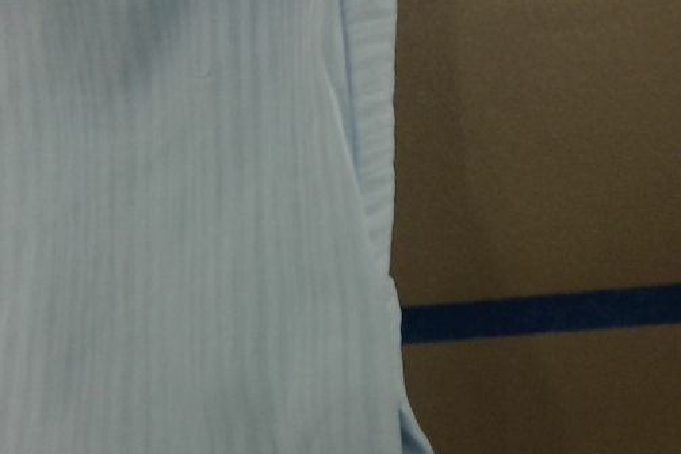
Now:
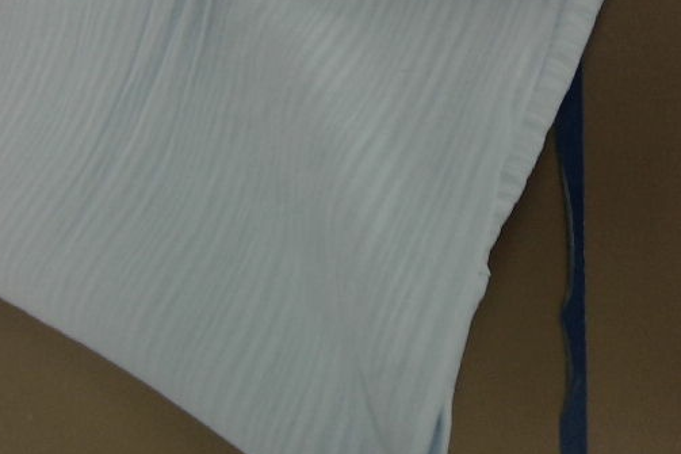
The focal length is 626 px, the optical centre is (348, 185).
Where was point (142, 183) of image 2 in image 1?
out of view
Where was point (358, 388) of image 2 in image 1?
out of view
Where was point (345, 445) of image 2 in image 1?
out of view
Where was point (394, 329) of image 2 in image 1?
out of view
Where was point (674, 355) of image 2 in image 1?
out of view
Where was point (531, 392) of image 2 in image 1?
out of view
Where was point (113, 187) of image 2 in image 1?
out of view
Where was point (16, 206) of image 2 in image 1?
out of view
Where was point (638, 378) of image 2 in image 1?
out of view
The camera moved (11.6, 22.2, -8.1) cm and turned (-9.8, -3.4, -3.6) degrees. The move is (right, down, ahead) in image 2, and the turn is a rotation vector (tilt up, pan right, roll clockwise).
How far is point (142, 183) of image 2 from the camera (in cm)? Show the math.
Match in image 1: out of view, so can't triangulate
Depth ≈ 26.1 cm
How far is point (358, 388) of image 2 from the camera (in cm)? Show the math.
Match in image 1: out of view, so can't triangulate
Depth ≈ 19.7 cm
